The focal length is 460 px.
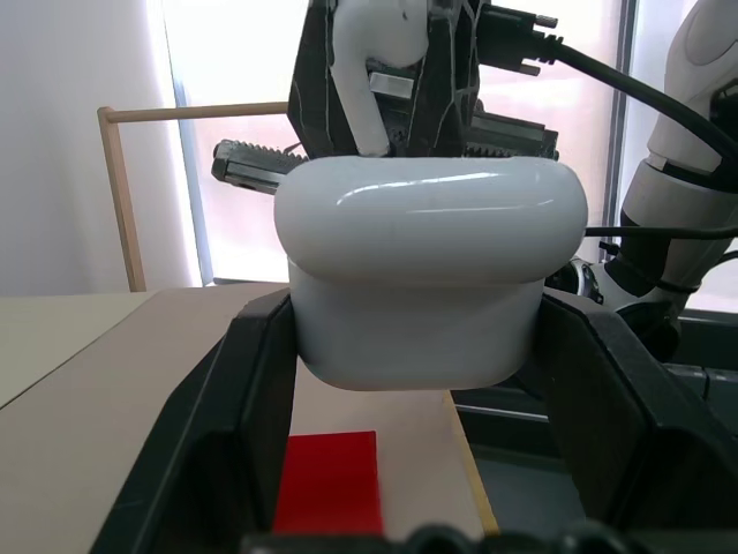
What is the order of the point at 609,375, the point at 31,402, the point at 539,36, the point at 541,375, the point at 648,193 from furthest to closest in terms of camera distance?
the point at 31,402 > the point at 648,193 > the point at 539,36 > the point at 541,375 > the point at 609,375

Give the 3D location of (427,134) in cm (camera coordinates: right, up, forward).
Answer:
(1.5, 3.5, 11.0)

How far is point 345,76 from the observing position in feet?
0.344

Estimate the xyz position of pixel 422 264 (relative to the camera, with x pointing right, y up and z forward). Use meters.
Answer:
(0.009, 0.002, 0.074)

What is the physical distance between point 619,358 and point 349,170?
51 millimetres

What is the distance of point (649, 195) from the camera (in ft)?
0.920

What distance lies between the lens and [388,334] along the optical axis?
88 millimetres

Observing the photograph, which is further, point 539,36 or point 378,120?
point 539,36

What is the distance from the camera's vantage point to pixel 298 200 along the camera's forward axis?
0.074 metres

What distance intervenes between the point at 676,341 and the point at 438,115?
0.289m

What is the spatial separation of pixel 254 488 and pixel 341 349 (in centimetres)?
3.2

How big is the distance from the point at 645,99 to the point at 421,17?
0.342 feet

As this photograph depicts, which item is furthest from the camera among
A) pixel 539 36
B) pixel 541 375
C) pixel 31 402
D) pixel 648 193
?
pixel 31 402

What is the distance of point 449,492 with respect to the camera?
0.274 metres

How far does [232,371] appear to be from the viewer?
0.067m

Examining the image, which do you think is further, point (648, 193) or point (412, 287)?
point (648, 193)

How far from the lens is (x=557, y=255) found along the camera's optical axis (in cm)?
7.5

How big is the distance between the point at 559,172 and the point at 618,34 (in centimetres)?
127.9

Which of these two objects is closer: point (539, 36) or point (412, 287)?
point (412, 287)

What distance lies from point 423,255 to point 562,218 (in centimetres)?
2.3

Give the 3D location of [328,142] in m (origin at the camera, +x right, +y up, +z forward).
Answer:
(-0.010, 0.037, 0.122)

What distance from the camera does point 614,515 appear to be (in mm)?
66

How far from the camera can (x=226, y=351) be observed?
0.235ft
